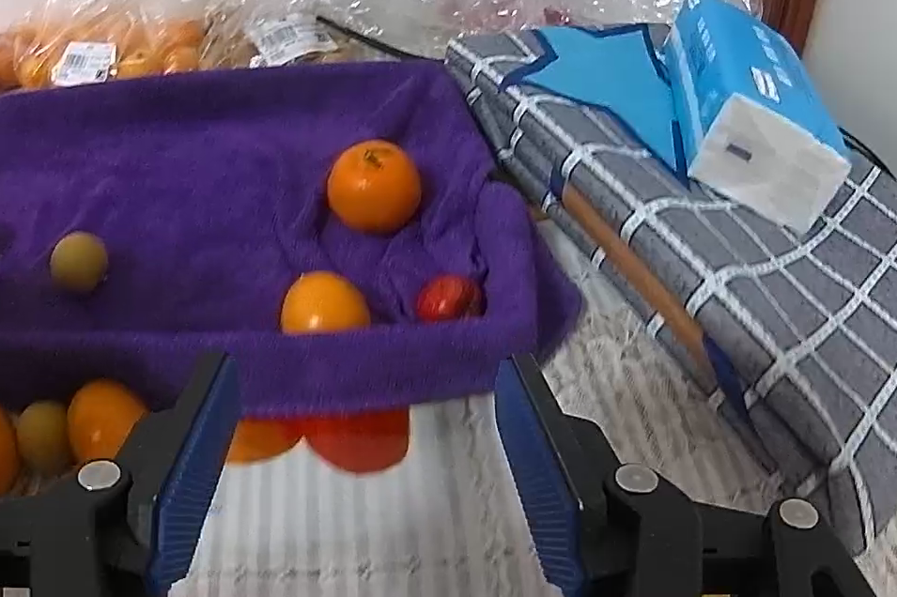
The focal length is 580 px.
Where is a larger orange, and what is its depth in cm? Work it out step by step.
Position in the image: (373, 186)
Edge pixels: (326, 187), (422, 187)
Span in the image = 422 − 326 = 96 px
Actual span ≈ 4.3 cm
Depth = focal length × actual span ÷ span in the image = 580 × 4.3 ÷ 96 = 26.0 cm
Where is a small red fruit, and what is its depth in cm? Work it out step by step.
Position in the image: (448, 298)
Edge pixels: (416, 303), (480, 292)
Span in the image = √((480 − 416)² + (303 − 292)²) = 65 px
Actual span ≈ 2.5 cm
Depth = focal length × actual span ÷ span in the image = 580 × 2.5 ÷ 65 = 22.3 cm
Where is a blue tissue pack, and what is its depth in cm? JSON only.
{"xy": [756, 120], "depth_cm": 22.8}
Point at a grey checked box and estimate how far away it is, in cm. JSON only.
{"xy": [827, 294], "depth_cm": 21.4}
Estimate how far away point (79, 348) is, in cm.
17.9
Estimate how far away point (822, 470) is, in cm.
13.7
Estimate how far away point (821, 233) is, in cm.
25.0
